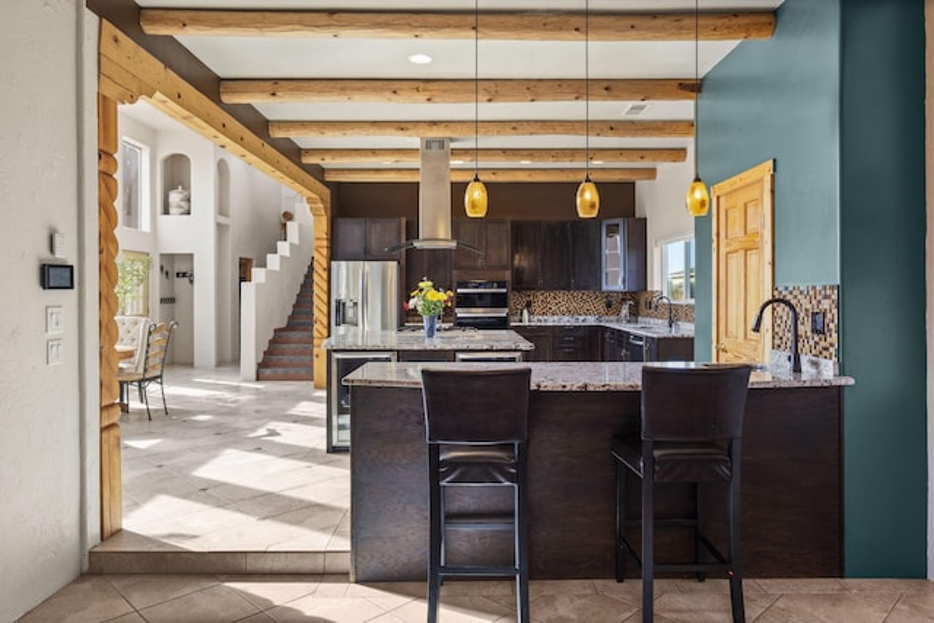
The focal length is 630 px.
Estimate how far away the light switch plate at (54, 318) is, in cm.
284.4
